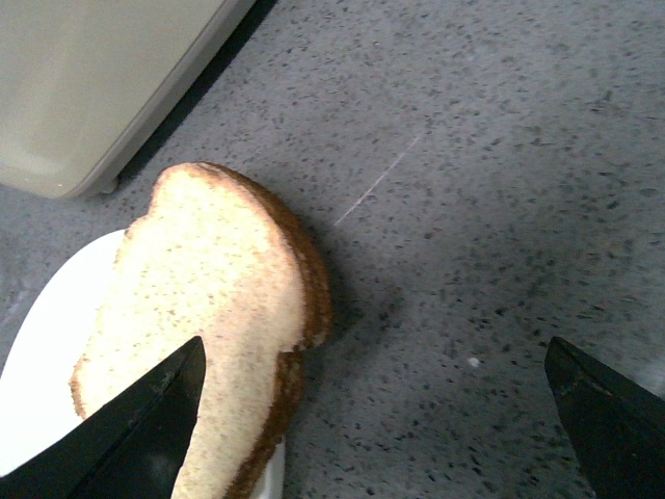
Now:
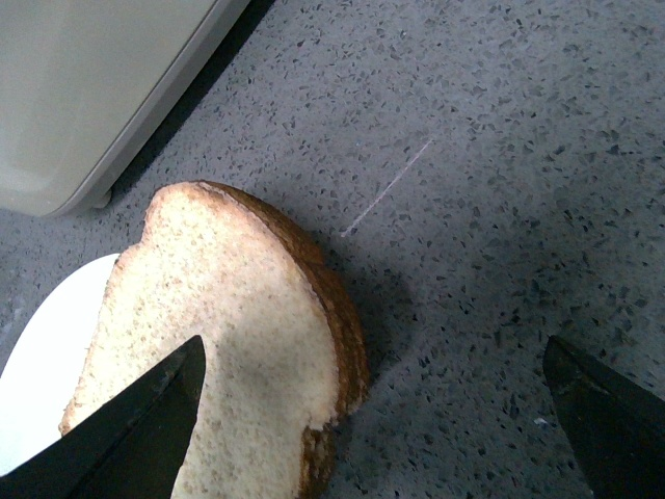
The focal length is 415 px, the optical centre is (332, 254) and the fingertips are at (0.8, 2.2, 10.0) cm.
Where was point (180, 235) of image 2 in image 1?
[182, 207]
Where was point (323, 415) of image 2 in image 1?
[293, 340]
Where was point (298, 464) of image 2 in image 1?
[273, 381]
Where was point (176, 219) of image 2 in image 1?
[178, 194]
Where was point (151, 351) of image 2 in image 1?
[154, 307]
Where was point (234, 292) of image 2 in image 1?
[226, 252]
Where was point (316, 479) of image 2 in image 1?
[288, 397]
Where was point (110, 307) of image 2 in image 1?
[119, 271]
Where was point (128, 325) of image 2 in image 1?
[134, 287]
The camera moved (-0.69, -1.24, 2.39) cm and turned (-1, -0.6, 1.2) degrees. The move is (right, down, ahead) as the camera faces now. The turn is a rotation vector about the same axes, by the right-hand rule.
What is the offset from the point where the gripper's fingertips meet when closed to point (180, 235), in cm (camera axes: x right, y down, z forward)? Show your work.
Same point in image 1: (182, 207)
Lens distortion: small
Without the rotation = (182, 207) rotated by (1, 0.6, -1.2) degrees = (186, 203)
Shift in y = 203 - 235 = -32 px
Pixels from centre = 203 - 254 = -51 px
Depth = (focal length * move down - pixels from centre * move ahead) / shift = (415 * (-1.24) - (-51) * 2.39) / (-32) = (-514.6 - (-121.89)) / (-32) = -392.71 / (-32) = 12.3 cm
Right of the camera = (x - centre x) * depth / focal length = (180 - 332) * 12.3 / 415 = -4.5 cm
Down from the camera = (y - centre y) * depth / focal length = (235 - 254) * 12.3 / 415 = -0.6 cm
Offset = (right, down, depth) - fingertips = (-4.5, -0.6, 12.3) - (0.8, 2.2, 10.0) = (-5.3, -2.8, 2.3) cm
Between the fingers? no
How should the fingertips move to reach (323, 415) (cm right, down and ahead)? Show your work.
Same point in image 1: (293, 340)
Lens distortion: small
Without the rotation = (293, 340) rotated by (1, 0.6, -1.2) degrees = (299, 333)
Shift in y = 333 - 415 = -82 px
Pixels from centre = 333 - 254 = 79 px
Depth = (focal length * move down - pixels from centre * move ahead) / shift = (415 * (-1.24) - 79 * 2.39) / (-82) = (-514.6 - 188.81) / (-82) = -703.41 / (-82) = 8.6 cm
Right of the camera = (x - centre x) * depth / focal length = (323 - 332) * 8.6 / 415 = -0.2 cm
Down from the camera = (y - centre y) * depth / focal length = (415 - 254) * 8.6 / 415 = 3.3 cm
Offset = (right, down, depth) - fingertips = (-0.2, 3.3, 8.6) - (0.8, 2.2, 10.0) = (-1.0, 1.1, -1.4) cm
Between the fingers? yes
